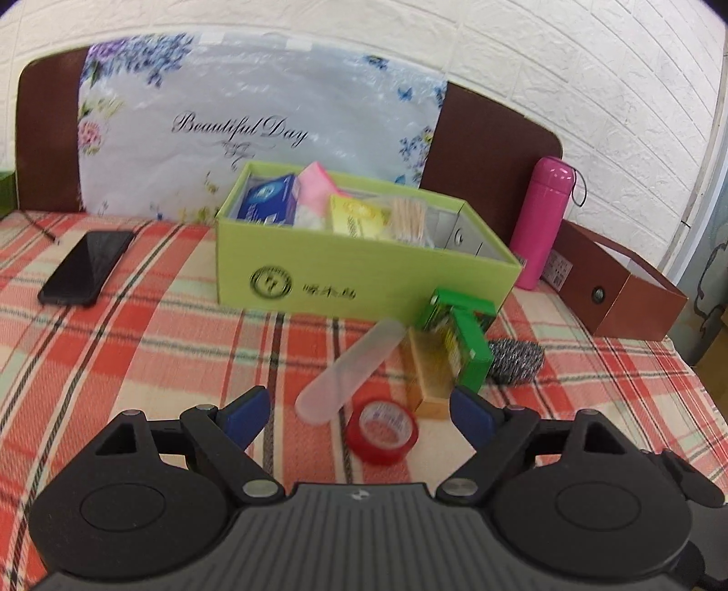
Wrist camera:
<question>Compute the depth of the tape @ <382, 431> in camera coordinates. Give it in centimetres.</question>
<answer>20.8 cm</answer>
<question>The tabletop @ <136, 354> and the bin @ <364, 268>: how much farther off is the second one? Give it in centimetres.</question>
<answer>5.9 cm</answer>
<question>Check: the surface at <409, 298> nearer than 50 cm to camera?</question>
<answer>yes</answer>
